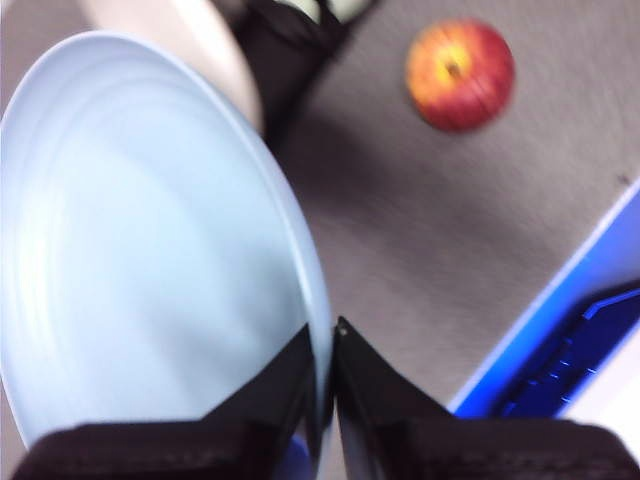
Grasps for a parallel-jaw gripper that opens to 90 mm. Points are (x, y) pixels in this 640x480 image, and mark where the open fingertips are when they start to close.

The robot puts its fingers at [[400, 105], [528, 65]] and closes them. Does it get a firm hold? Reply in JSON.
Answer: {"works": true}

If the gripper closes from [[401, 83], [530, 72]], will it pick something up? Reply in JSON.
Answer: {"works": true}

